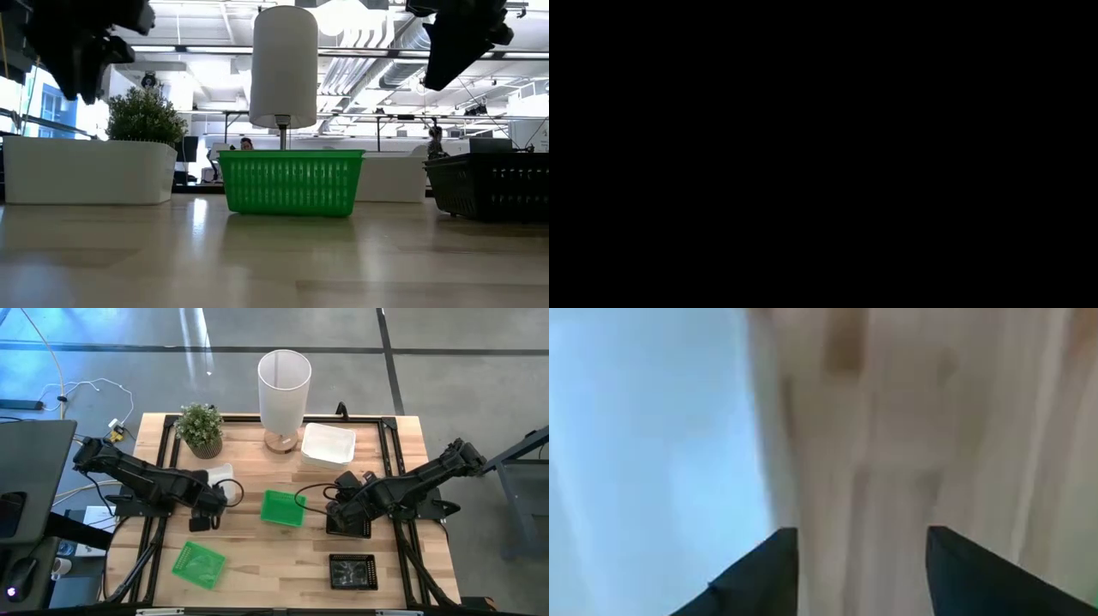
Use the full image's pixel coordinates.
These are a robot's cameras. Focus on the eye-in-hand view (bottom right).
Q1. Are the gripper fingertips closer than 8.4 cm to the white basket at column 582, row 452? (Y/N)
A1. N

